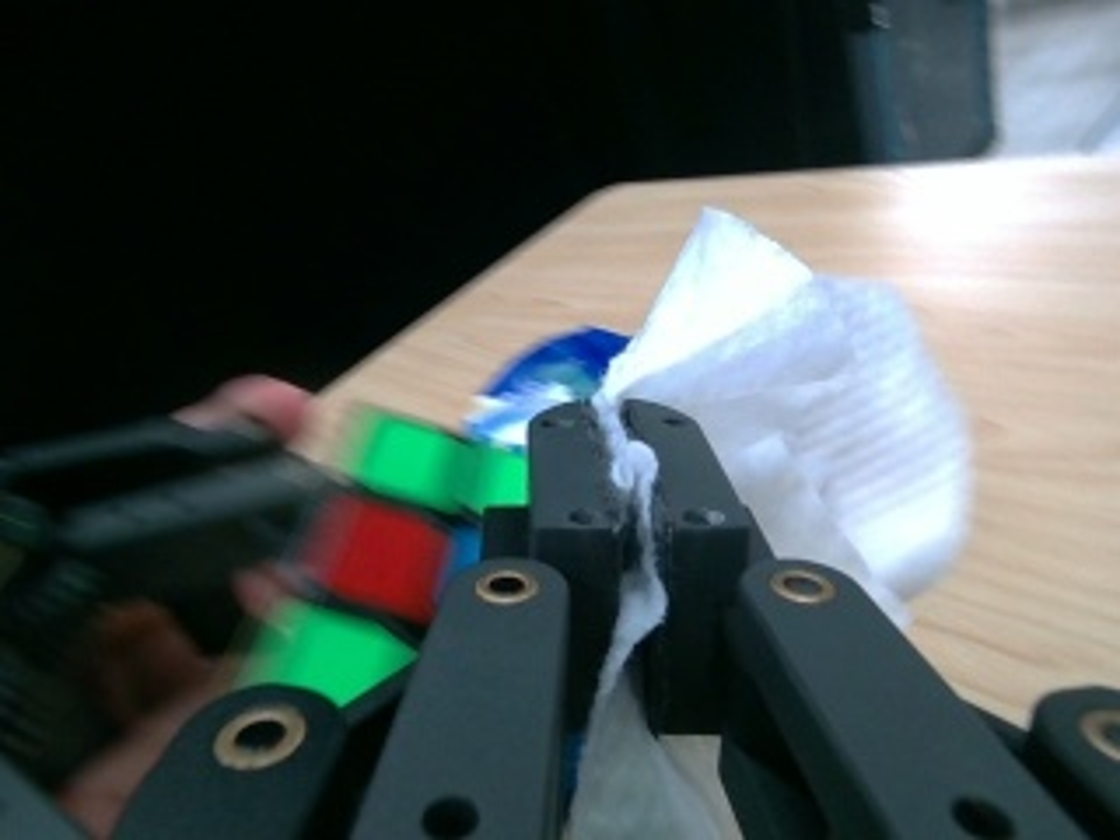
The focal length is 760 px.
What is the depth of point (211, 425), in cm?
16.7
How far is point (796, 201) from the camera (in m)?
0.521
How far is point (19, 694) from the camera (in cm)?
13.5
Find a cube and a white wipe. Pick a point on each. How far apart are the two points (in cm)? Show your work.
Cube: at (390, 554), depth ≈ 11.4 cm
White wipe: at (810, 421), depth ≈ 13.4 cm
Offset in the image plane ≈ 7.3 cm
Depth offset = 13.4 - 11.4 = 2.0 cm
Total distance = sqrt(offset in the image plane^2 + depth offset^2) = sqrt(7.3^2 + 2.0^2) = 7.6 cm
